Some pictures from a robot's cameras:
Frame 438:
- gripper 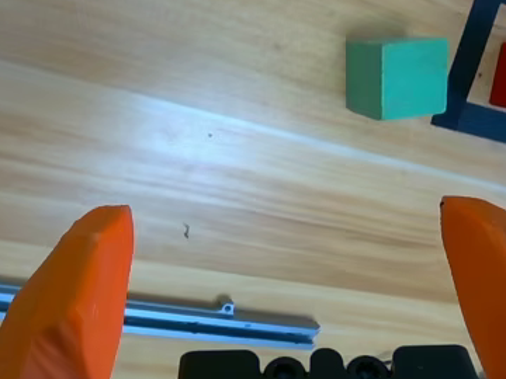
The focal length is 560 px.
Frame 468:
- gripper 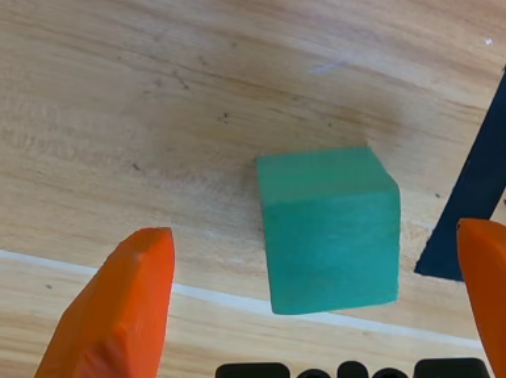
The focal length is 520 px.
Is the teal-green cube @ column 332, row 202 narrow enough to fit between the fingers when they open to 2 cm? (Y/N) N
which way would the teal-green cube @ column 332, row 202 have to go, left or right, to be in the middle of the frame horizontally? left
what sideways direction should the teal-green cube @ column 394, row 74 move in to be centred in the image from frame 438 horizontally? left
